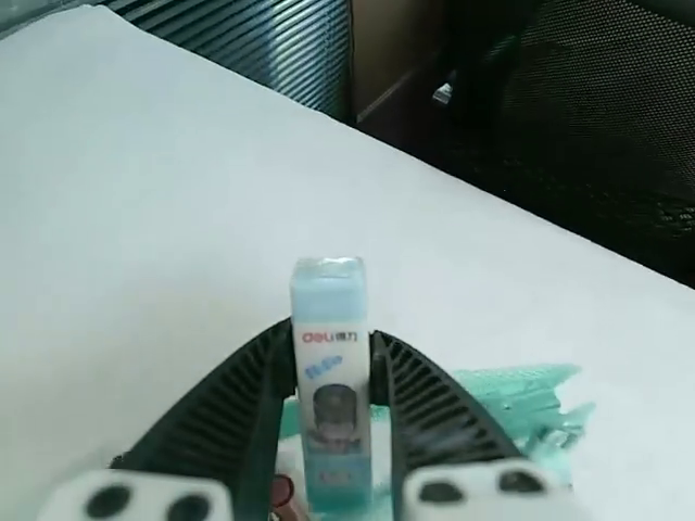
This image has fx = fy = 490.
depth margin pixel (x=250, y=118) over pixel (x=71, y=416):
18.0 centimetres
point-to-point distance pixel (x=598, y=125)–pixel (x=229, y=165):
47.8 centimetres
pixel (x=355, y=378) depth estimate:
12.8 centimetres
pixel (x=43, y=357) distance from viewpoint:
35.2 centimetres
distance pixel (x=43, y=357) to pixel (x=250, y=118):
29.1 centimetres
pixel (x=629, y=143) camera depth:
63.6 centimetres
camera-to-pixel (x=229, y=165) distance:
47.1 centimetres
